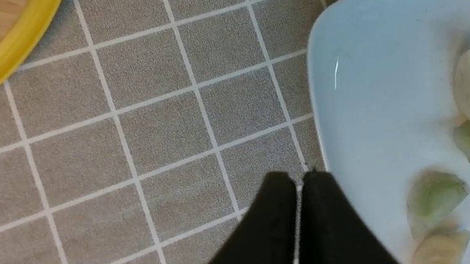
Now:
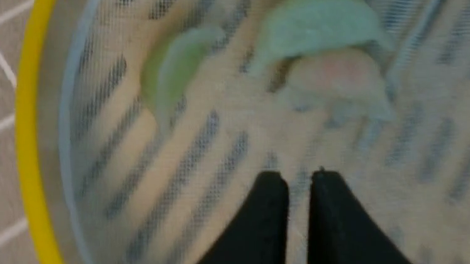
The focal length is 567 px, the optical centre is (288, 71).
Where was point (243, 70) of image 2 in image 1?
out of view
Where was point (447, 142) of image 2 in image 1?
out of view
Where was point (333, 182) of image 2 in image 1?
on the gripper
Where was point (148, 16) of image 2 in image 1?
out of view
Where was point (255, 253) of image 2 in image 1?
on the gripper
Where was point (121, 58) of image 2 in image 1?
out of view
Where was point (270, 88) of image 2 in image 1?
out of view
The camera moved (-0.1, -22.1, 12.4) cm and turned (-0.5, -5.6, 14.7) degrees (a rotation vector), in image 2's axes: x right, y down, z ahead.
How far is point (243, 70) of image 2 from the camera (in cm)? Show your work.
In image 1: out of view, so can't triangulate
Depth ≈ 22.8 cm
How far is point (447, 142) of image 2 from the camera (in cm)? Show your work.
In image 1: out of view, so can't triangulate
Depth ≈ 23.4 cm
